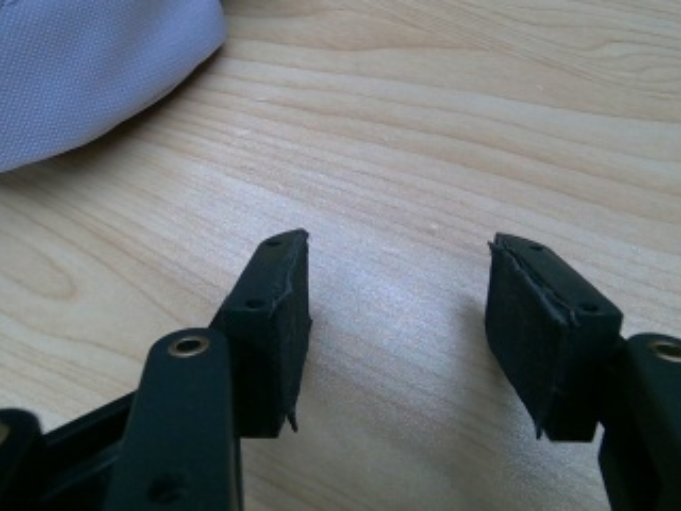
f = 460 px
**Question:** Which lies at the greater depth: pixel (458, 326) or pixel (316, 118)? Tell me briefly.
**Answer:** Between pixel (316, 118) and pixel (458, 326), the one that lies farther from the camera is pixel (316, 118).

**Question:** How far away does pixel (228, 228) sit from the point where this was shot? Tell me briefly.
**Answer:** Pixel (228, 228) is at a depth of 12.4 cm.

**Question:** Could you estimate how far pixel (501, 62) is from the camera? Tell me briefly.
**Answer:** Measured from the camera, pixel (501, 62) is 15.3 cm away.

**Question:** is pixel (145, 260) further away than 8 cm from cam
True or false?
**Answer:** True.

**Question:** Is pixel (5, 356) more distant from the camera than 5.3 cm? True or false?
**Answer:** True.

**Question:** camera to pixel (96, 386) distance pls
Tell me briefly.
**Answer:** Pixel (96, 386) sits 10.4 cm from the camera.

